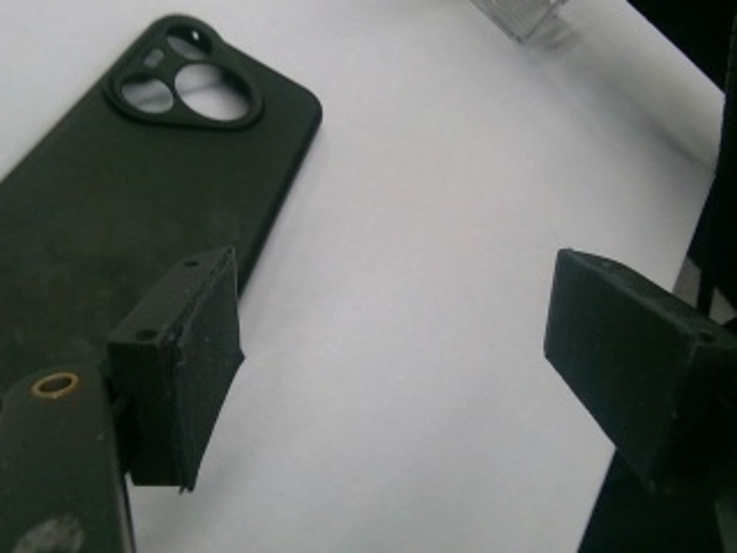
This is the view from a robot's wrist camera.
Of the surface at <528, 512> and the surface at <385, 215>, the one with the larger depth is the surface at <385, 215>.
Seen from the camera, the surface at <450, 438> lies at a depth of 18cm.
The surface at <540, 100> lies at roughly 33cm from the camera.
When the surface at <17, 178> and the surface at <399, 505> are compared by distance to the camera, the closer is the surface at <17, 178>.
The estimated distance from the surface at <422, 385> to the surface at <528, 512> is 6cm.
The surface at <422, 385> sits 19cm from the camera.
